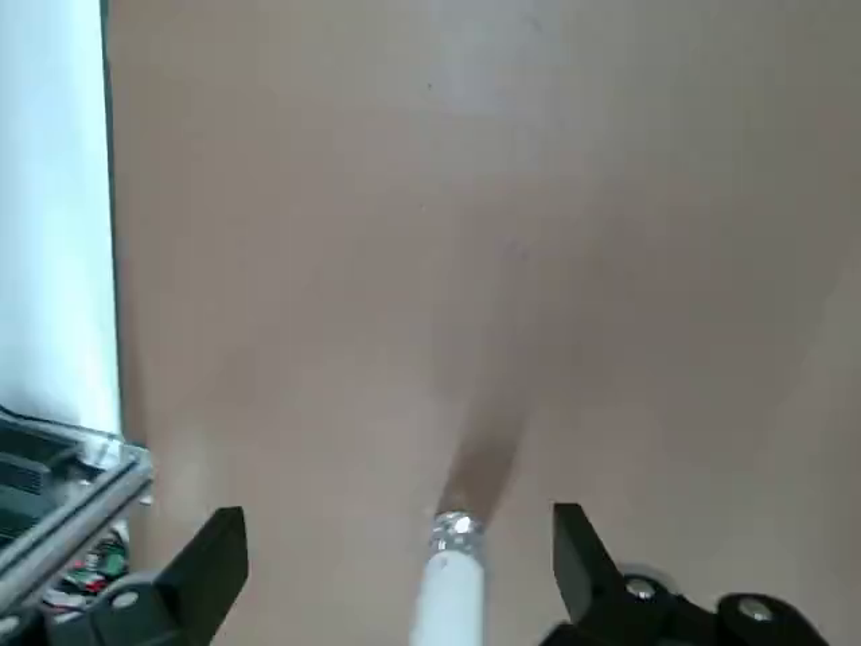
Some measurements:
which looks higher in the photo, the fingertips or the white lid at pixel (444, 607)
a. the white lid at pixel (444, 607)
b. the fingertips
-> b
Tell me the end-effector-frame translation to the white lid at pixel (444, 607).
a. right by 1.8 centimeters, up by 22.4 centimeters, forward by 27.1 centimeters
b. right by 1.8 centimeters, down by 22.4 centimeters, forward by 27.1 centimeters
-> b
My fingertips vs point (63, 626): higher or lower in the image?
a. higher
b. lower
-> a
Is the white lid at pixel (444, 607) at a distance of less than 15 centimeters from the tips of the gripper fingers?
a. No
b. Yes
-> a
